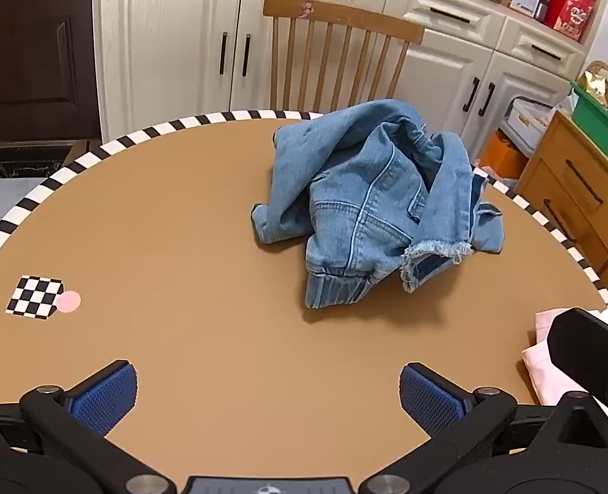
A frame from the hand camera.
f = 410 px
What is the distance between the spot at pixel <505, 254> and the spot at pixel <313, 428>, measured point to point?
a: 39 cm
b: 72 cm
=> a
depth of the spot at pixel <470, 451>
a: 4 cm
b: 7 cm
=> b
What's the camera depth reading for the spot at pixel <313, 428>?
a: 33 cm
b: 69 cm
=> a
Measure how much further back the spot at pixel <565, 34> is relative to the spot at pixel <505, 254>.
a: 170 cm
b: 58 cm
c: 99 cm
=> b
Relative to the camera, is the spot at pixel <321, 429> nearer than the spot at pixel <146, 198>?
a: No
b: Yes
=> b
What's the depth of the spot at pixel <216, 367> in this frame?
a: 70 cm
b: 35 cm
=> b
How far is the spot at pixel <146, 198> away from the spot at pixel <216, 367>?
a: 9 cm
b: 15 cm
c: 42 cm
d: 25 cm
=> d
